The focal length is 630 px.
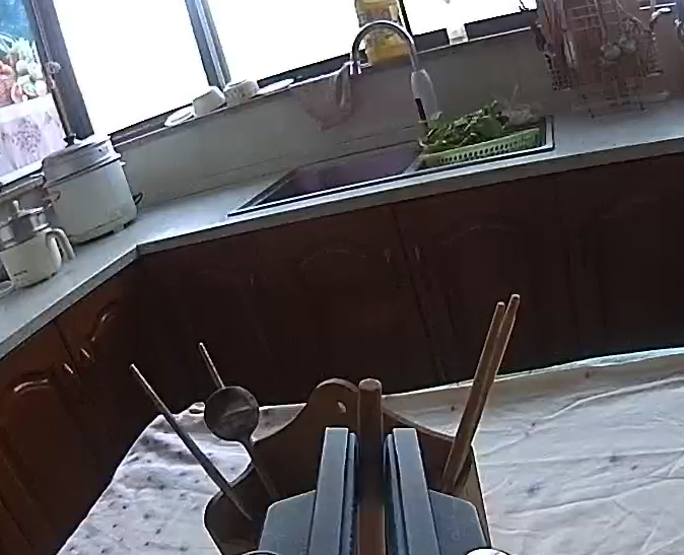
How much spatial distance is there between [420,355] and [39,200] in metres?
1.374

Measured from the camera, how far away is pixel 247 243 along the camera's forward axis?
4.893ft

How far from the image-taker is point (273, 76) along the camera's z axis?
207.5 centimetres

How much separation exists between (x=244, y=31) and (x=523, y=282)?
1.372m

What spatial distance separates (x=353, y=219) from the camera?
1387 mm

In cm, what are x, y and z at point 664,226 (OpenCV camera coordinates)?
(66.7, -10.7, 117.4)

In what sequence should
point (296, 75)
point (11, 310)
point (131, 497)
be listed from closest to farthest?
1. point (131, 497)
2. point (11, 310)
3. point (296, 75)

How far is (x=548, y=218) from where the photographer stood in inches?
49.36

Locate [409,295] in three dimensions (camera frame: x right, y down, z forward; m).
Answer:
(0.155, 0.042, 1.430)

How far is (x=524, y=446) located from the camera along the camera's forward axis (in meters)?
0.514

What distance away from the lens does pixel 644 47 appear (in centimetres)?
135.2

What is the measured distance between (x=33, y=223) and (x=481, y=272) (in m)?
1.150

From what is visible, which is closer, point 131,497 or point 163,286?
point 131,497

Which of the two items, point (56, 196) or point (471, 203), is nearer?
point (471, 203)

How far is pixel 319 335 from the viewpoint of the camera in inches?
60.87

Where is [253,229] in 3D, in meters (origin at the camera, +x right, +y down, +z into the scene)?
(-0.210, -0.113, 1.472)

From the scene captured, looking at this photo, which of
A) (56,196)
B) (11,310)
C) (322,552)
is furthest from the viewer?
(56,196)

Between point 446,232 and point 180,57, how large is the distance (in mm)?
1370

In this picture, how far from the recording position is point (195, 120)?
2.045 metres

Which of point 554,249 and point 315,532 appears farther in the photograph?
point 554,249

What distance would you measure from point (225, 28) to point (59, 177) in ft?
2.600

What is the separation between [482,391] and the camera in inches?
11.49

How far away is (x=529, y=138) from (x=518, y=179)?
0.190 m
